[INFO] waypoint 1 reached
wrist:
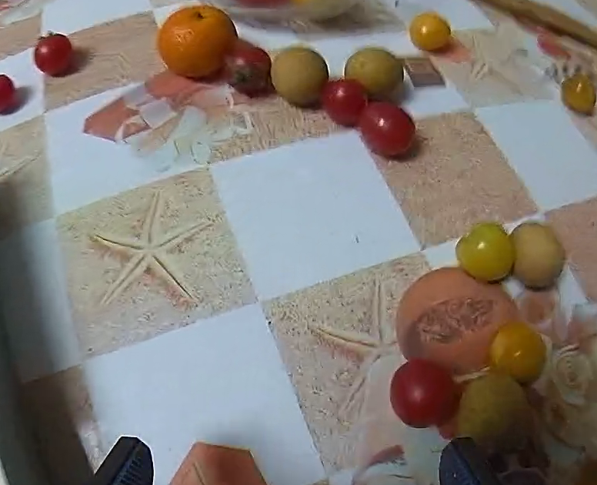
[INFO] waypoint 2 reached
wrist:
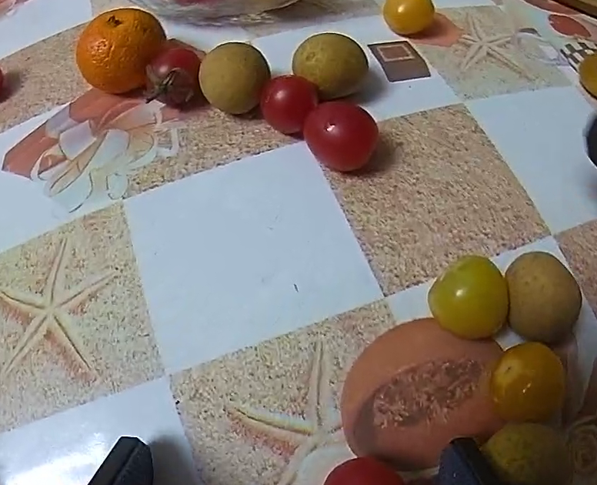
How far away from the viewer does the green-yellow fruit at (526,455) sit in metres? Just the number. 0.095
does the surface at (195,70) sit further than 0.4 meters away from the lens no
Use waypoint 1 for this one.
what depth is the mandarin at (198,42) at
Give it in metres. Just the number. 0.196
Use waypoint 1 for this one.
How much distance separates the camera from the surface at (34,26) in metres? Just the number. 0.238
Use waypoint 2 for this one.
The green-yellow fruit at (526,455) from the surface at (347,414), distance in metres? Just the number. 0.049
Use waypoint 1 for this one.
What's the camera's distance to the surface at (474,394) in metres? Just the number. 0.137
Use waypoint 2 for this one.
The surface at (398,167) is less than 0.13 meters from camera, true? no
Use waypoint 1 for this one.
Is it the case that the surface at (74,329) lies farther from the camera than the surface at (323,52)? no
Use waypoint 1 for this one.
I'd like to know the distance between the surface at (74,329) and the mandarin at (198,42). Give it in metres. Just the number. 0.132
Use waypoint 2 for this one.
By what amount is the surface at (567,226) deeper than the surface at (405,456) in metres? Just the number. 0.035
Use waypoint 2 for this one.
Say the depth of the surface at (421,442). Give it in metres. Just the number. 0.116
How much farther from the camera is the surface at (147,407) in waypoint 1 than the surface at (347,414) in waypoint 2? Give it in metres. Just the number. 0.024
